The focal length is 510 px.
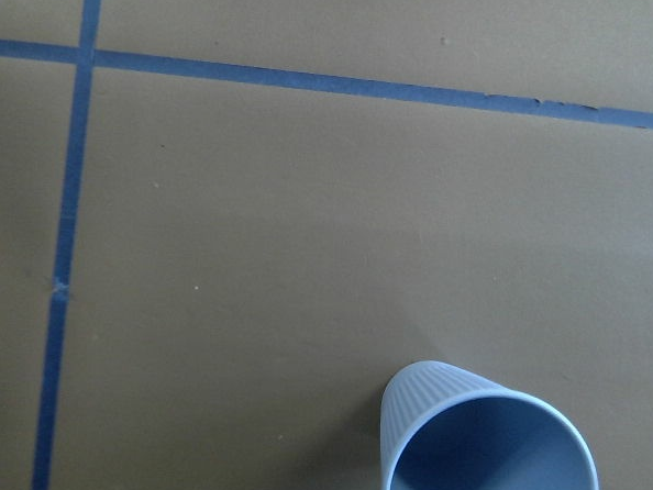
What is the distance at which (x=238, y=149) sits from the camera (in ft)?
0.983

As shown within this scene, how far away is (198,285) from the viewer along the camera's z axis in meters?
0.297

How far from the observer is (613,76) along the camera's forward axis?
307 millimetres

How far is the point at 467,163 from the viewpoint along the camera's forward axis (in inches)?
11.94

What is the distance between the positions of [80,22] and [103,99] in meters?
0.047

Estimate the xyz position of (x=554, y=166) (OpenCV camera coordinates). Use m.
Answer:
(0.136, -0.047, 0.305)

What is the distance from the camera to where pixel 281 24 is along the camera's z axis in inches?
11.90

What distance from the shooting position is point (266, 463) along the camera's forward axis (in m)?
0.296

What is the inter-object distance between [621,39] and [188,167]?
271 mm

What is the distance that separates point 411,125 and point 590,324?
16.0 cm

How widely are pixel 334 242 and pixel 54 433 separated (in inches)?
7.68

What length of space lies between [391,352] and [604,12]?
0.242 m

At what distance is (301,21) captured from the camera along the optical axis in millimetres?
303

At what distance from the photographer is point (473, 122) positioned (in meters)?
0.304

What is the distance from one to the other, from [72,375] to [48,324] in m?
0.032

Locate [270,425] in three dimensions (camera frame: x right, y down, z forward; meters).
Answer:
(-0.032, 0.105, 0.297)

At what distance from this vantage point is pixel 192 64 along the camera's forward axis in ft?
0.984

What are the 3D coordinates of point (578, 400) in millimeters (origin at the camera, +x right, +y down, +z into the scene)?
(151, 93, 302)
